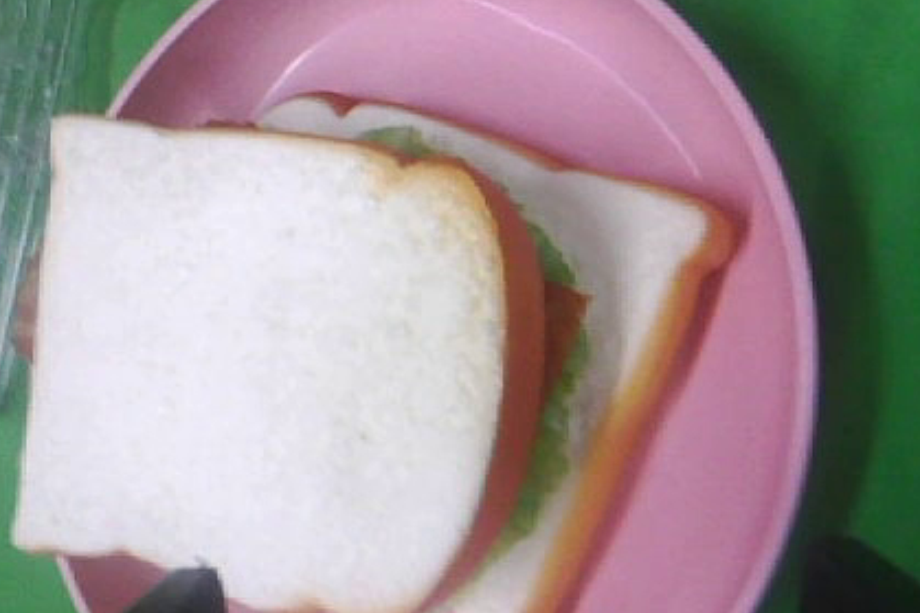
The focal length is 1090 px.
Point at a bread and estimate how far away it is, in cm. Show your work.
Location: (284, 392)
Edges: (261, 610), (308, 136)
Span in pixels = sqrt((308 - 261)**2 + (610 - 136)**2) = 476 px
True span ~ 10.2 cm
Depth = focal length * true span / span in pixels = 1090 * 10.2 / 476 = 23.4 cm
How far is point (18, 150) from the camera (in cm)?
35.5
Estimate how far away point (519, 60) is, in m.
0.264
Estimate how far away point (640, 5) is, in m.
0.226
